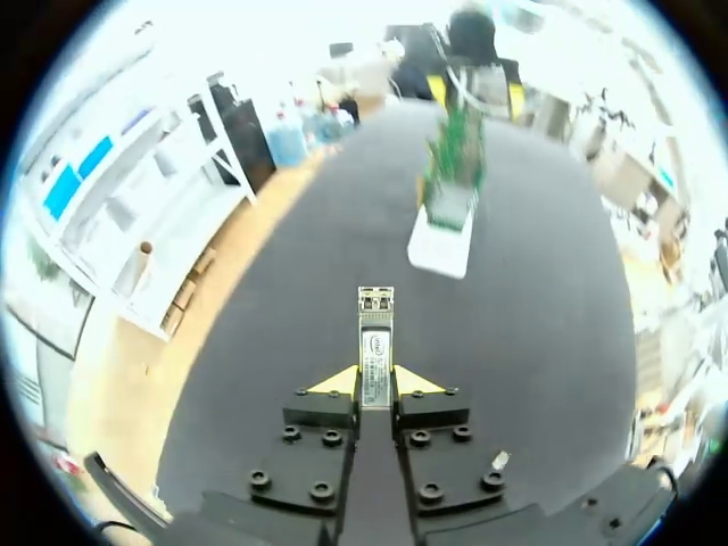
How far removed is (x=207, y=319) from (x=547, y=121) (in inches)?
143.92

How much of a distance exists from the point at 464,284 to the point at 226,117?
167.5 centimetres

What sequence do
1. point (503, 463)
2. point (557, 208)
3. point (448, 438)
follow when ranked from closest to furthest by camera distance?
point (448, 438), point (503, 463), point (557, 208)

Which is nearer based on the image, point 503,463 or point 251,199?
point 503,463

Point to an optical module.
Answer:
[375,329]

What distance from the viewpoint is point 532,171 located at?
437mm

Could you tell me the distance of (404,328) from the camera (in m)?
0.274

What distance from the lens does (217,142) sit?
3.413 ft

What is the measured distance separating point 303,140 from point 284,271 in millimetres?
1789

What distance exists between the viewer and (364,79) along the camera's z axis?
2365mm

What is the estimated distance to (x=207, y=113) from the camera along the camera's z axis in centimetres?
92.2

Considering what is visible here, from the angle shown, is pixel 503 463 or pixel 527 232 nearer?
pixel 503 463

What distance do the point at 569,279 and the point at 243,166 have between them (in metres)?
1.835

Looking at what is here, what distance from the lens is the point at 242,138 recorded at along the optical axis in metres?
1.265

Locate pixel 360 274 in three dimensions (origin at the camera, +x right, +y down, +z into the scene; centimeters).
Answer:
(-2.0, -0.4, 31.4)

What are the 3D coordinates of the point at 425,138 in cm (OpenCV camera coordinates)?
(12.4, -34.2, 50.4)

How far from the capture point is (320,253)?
13.18 inches

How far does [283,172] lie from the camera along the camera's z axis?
1727 millimetres
